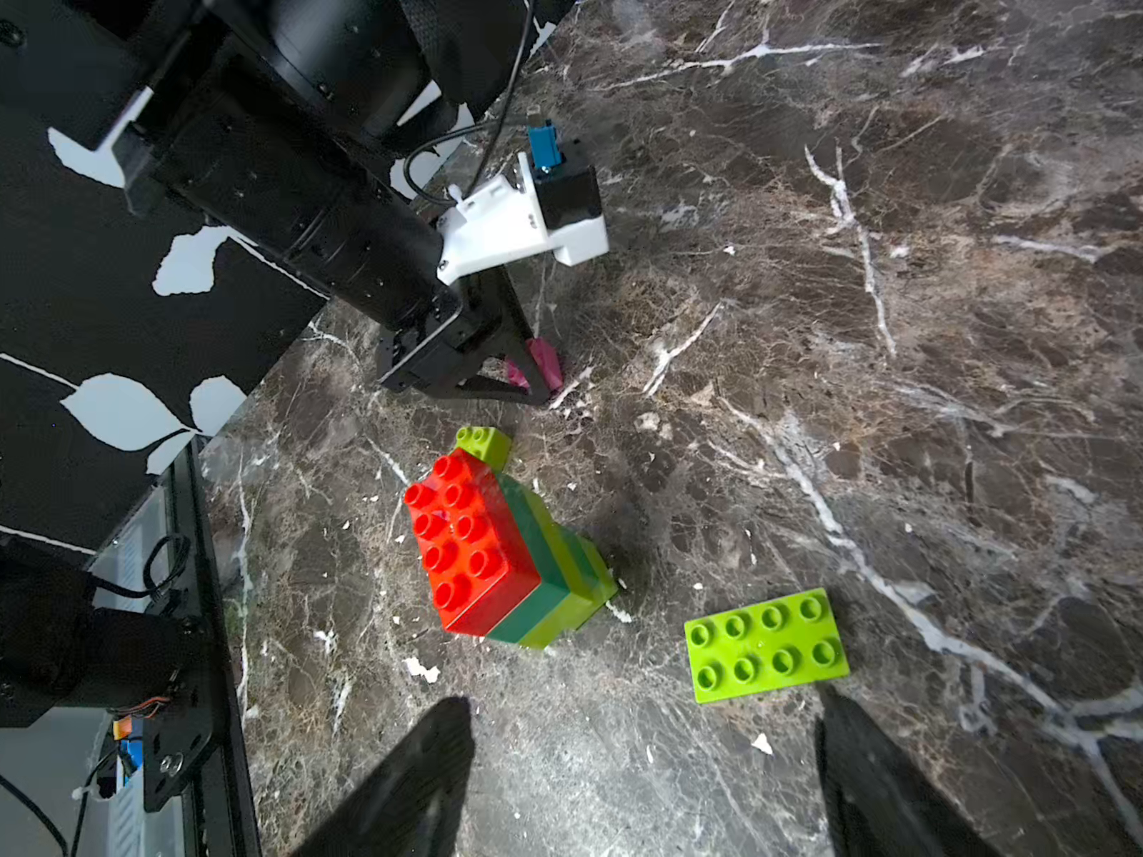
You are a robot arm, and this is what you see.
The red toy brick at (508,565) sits 6.7 inches from the camera.
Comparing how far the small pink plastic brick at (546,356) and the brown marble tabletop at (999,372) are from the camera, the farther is the small pink plastic brick.
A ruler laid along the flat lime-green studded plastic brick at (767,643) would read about 2.5 inches.
